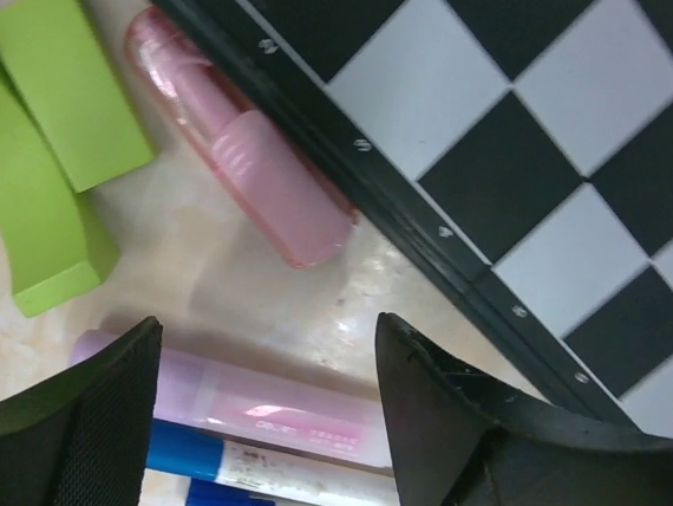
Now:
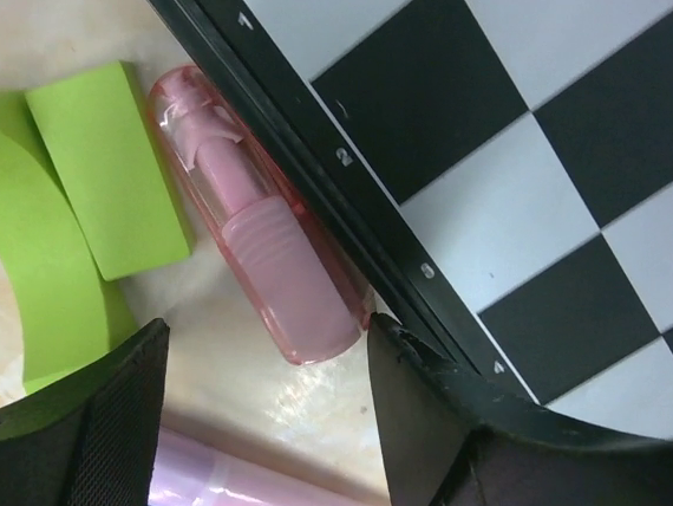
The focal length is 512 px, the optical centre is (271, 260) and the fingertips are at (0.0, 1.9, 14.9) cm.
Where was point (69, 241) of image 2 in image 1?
[39, 160]
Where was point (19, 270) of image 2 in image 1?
out of view
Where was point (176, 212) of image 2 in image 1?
[134, 119]
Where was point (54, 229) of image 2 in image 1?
[24, 151]
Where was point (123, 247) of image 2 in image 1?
[90, 158]
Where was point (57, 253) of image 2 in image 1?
[29, 173]
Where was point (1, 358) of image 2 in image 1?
out of view
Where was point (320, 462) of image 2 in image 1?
[310, 363]
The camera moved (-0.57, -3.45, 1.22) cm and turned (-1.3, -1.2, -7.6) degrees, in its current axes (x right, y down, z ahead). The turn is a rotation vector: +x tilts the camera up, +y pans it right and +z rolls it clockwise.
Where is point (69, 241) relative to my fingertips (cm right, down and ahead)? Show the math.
Match in image 1: (39, 160)
Lens distortion: small
Without the rotation = (39, 160) rotated by (1.3, 1.2, 7.6) degrees = (66, 120)
Parallax in y = 120 - 241 = -121 px
Pixels from centre = 120 - 260 = -140 px
Depth = (focal length * move down - pixels from centre * move ahead) / parallax = (512 * (-3.45) - (-140) * 1.22) / (-121) = (-1766.4 - (-170.8)) / (-121) = -1595.6 / (-121) = 13.2 cm
Right of the camera = (x - centre x) * depth / focal length = (69 - 271) * 13.2 / 512 = -5.2 cm
Down from the camera = (y - centre y) * depth / focal length = (241 - 260) * 13.2 / 512 = -0.5 cm
Offset = (right, down, depth) - fingertips = (-5.2, -0.5, 13.2) - (0.0, 1.9, 14.9) = (-5.2, -2.4, -1.7) cm
Between the fingers? no
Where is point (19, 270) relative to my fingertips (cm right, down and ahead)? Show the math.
Match in image 1: out of view, so can't triangulate
Depth: about 13.4 cm
Right of the camera = (x - centre x) * depth / focal length = (19 - 271) * 13.4 / 512 = -6.6 cm
Down from the camera = (y - centre y) * depth / focal length = (270 - 260) * 13.4 / 512 = 0.3 cm
Offset = (right, down, depth) - fingertips = (-6.6, 0.3, 13.4) - (0.0, 1.9, 14.9) = (-6.6, -1.6, -1.5) cm
Between the fingers? no
